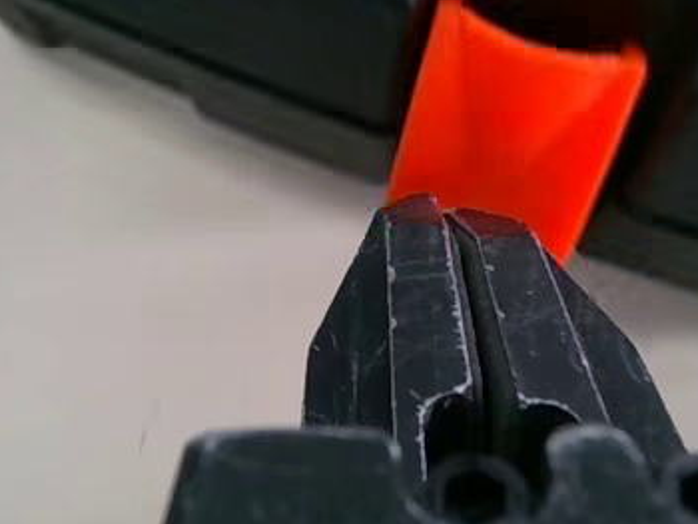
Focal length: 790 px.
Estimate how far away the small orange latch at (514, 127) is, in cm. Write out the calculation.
Real span: about 2.6 cm
Endpoints: (414, 97), (612, 158)
Span in the image = sqrt((612 - 414)^2 + (158 - 97)^2) = 207 px
Distance = focal length * real span / span in the image = 790 * 2.6 / 207 = 9.9 cm
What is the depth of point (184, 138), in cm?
15.1
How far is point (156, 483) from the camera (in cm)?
12.4
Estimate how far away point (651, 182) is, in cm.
11.1
